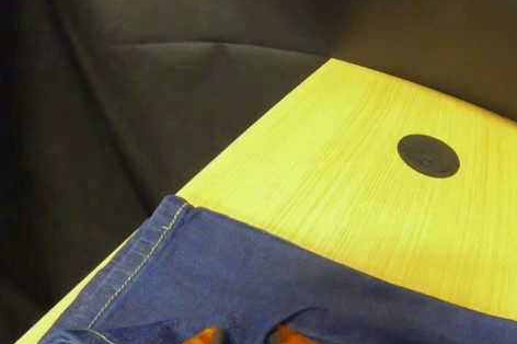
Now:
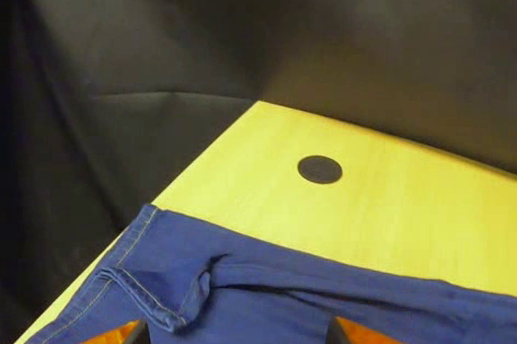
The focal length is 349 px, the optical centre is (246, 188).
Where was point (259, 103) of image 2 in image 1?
[332, 61]
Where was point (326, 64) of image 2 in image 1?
[431, 13]
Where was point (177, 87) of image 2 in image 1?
[226, 37]
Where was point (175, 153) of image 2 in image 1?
[219, 124]
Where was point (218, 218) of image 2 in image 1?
[284, 222]
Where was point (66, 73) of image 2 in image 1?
[85, 21]
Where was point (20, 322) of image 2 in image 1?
[18, 318]
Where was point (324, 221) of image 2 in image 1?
[445, 235]
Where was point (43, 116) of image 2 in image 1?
[54, 73]
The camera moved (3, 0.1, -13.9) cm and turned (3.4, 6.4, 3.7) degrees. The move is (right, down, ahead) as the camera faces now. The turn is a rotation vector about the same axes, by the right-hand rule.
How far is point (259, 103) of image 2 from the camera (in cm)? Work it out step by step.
Same point in image 1: (332, 61)
Lens distortion: too large to triangulate
Estimated depth ≈ 53.4 cm
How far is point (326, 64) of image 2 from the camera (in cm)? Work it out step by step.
Same point in image 1: (431, 13)
Lens distortion: too large to triangulate
Estimated depth ≈ 44.2 cm
